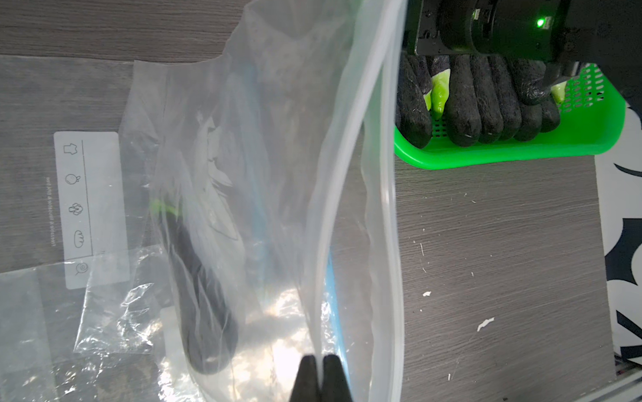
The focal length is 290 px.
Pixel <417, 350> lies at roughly 38.3 centimeters from the camera.
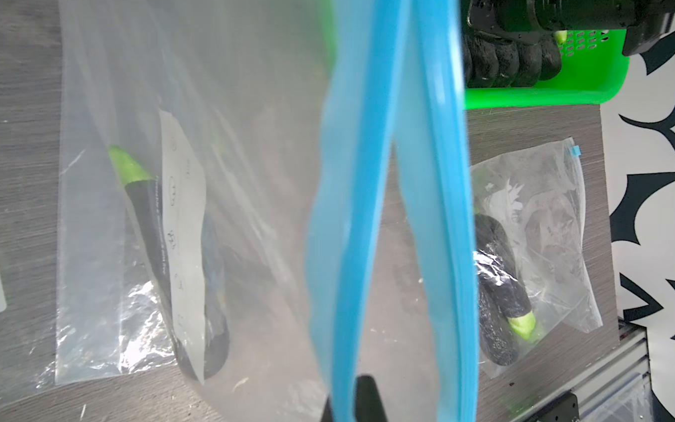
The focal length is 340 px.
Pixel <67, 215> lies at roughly 24.7 centimeters from the camera.
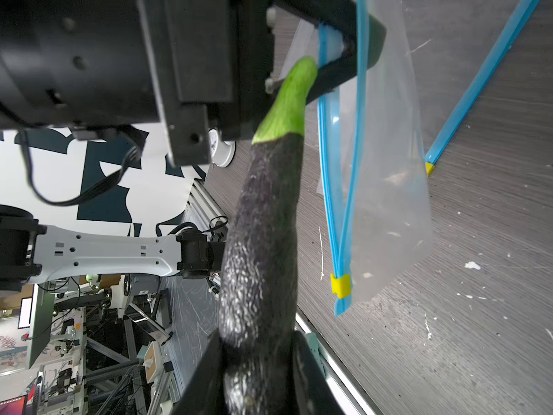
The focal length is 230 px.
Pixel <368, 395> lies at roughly 29.8 centimeters from the camera.
